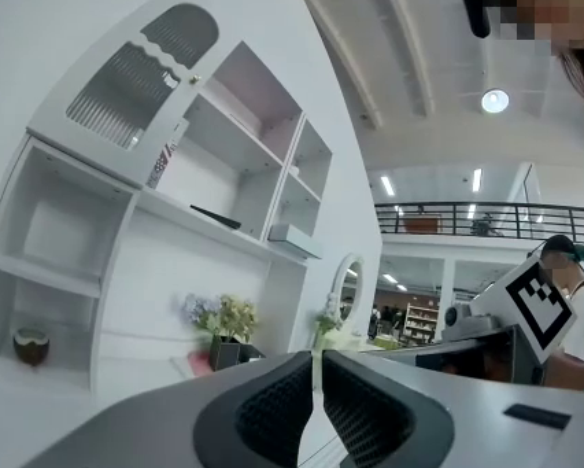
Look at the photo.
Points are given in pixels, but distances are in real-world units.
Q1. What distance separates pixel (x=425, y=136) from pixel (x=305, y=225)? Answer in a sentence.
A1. The Euclidean distance from pixel (x=425, y=136) to pixel (x=305, y=225) measures 562 centimetres.

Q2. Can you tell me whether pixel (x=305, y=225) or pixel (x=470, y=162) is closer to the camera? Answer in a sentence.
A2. Between pixel (x=305, y=225) and pixel (x=470, y=162), the one that comes first in depth is pixel (x=305, y=225).

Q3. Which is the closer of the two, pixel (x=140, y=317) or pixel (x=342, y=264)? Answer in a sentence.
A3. For pixel (x=140, y=317) versus pixel (x=342, y=264), closer to the camera is pixel (x=140, y=317).

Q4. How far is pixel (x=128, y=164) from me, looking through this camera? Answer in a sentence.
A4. Seen from the camera, pixel (x=128, y=164) lies at a depth of 40 centimetres.

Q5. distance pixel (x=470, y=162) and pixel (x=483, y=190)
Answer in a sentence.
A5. From pixel (x=470, y=162) to pixel (x=483, y=190) it is 131 centimetres.

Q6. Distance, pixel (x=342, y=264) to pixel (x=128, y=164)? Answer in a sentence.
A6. Between pixel (x=342, y=264) and pixel (x=128, y=164), the distance is 163 centimetres.

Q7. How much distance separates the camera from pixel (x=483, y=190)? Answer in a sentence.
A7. The estimated depth of pixel (x=483, y=190) from the camera is 462 centimetres.

